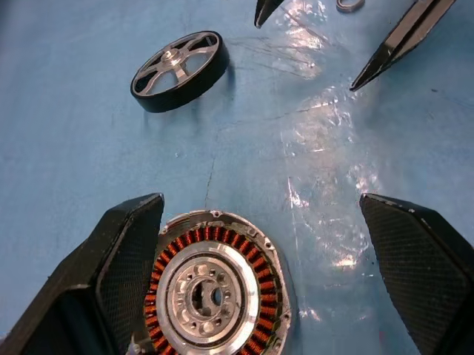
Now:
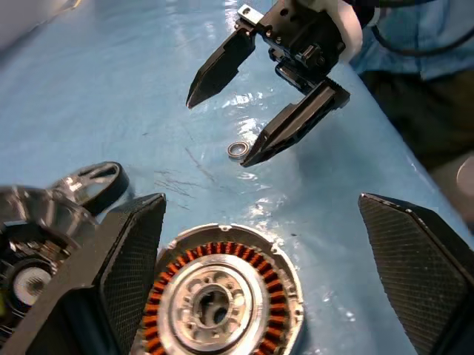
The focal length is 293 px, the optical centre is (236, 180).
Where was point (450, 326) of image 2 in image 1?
on the gripper
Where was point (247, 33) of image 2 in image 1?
out of view
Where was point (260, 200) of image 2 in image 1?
hidden
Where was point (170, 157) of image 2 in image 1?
hidden
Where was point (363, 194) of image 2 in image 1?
on the gripper
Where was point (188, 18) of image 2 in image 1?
out of view
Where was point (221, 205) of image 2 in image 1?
[340, 66]
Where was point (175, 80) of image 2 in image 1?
out of view
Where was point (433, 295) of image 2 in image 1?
on the gripper
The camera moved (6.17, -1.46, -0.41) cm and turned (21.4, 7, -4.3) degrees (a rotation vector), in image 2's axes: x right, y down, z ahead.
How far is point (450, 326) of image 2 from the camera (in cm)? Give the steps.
Match in image 1: it moves with the camera, so can't triangulate
Depth ≈ 6.3 cm
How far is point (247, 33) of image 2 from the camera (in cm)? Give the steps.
Match in image 1: out of view, so can't triangulate
Depth ≈ 21.7 cm
